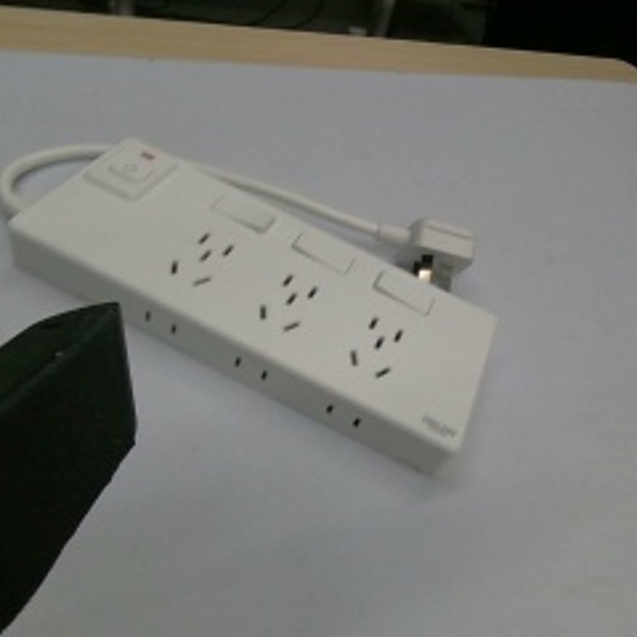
What would the power strip measure tip to tip, in centimetres?
=> About 21.1cm.
How far into the scene is the power strip, counting from the camera, in centimetres?
=> About 25.2cm.
